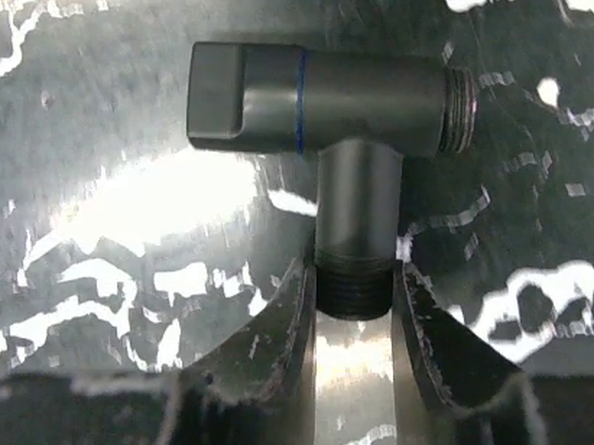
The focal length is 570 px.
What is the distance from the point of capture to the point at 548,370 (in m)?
0.16

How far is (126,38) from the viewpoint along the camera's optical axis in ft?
0.47

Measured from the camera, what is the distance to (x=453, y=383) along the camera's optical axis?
71 mm

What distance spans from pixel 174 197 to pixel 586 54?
0.12m

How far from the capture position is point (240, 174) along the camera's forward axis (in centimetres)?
15.2

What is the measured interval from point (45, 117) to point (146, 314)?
0.192ft

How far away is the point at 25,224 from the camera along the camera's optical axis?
0.16 metres

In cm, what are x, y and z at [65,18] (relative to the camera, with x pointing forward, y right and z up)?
(14.4, -5.6, 5.0)

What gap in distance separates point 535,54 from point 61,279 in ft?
0.46

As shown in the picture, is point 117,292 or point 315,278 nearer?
point 315,278

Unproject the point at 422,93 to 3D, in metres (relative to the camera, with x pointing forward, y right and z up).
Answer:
(0.122, 0.028, 0.029)

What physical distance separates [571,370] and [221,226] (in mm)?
112

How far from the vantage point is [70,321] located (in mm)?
166

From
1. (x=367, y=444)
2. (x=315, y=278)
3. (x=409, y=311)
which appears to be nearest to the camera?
(x=409, y=311)

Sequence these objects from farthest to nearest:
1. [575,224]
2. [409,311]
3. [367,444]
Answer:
[367,444] → [575,224] → [409,311]

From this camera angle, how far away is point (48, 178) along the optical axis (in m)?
0.15

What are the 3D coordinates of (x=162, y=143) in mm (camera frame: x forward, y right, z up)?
(151, -34, 21)

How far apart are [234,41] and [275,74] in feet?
0.08

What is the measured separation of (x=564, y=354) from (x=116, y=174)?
0.14 m

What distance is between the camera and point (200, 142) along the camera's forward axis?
0.432ft

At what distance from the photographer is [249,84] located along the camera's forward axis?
4.91 inches

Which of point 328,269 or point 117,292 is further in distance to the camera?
point 117,292

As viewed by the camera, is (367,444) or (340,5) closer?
(340,5)
